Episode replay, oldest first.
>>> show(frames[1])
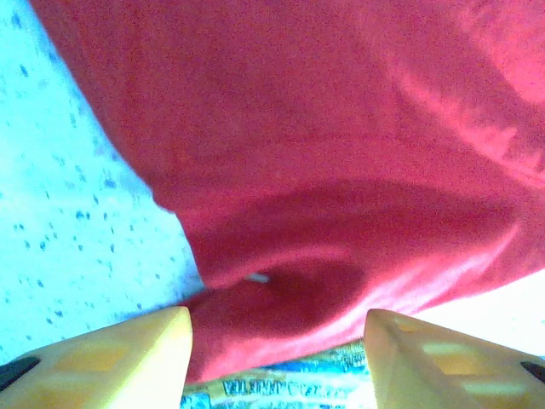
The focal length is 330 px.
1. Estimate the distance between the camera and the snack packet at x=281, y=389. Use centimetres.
About 15.5 cm.
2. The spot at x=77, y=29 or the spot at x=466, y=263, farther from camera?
The spot at x=466, y=263.
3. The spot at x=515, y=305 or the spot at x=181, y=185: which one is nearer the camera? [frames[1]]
The spot at x=181, y=185.
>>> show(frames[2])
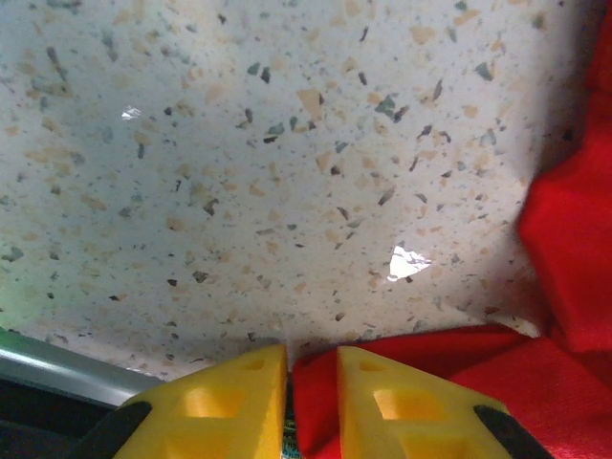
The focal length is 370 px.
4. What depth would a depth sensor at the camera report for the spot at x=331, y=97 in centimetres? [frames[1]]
About 11.7 cm.
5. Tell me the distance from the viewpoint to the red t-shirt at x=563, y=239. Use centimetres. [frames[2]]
About 7.7 cm.
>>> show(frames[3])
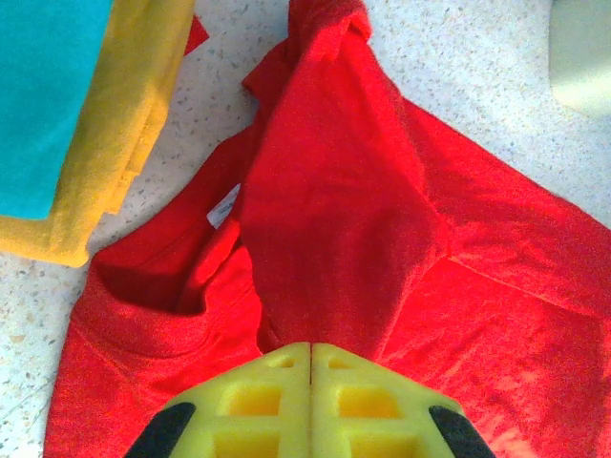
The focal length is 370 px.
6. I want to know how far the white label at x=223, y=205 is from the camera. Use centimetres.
About 20.4 cm.
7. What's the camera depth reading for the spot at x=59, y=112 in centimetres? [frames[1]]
About 10.9 cm.
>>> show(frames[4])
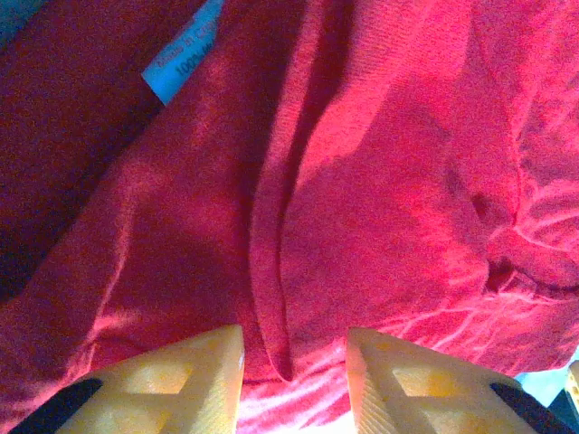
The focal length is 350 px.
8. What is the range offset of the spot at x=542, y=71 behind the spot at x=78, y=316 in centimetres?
About 6.4 cm.
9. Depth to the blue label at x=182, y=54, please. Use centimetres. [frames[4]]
About 7.7 cm.
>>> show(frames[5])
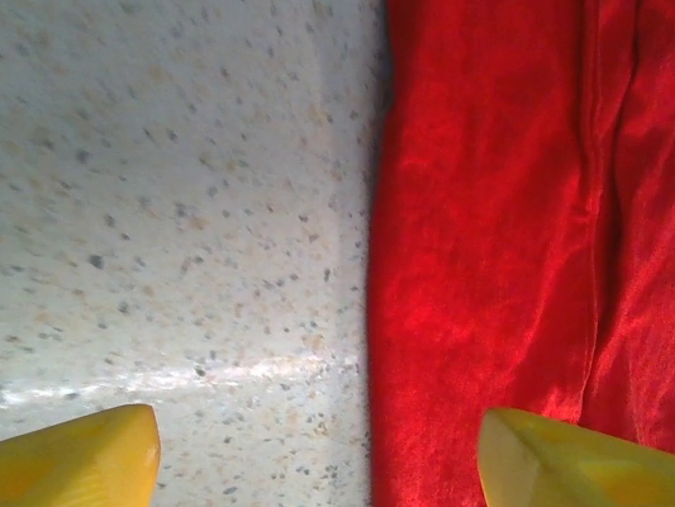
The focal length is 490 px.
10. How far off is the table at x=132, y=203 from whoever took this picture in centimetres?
About 13.4 cm.
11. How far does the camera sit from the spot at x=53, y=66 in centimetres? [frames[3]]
About 11.8 cm.
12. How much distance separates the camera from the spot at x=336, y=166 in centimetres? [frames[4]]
About 10.7 cm.
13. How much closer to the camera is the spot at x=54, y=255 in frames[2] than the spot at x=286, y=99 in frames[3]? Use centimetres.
9.5 cm.
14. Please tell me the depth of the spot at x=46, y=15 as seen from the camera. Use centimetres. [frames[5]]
About 11.5 cm.
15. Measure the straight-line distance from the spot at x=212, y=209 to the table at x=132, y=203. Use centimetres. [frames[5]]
About 2.3 cm.
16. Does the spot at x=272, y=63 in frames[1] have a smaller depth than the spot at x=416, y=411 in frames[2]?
No.
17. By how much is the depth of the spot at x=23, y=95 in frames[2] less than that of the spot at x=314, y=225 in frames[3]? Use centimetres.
13.1 cm.
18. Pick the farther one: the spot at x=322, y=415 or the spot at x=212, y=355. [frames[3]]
The spot at x=212, y=355.
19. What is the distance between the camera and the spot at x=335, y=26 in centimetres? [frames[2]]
About 6.1 cm.
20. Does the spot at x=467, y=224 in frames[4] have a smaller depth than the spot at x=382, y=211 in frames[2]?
No.
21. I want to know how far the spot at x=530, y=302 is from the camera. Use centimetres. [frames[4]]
About 27.4 cm.
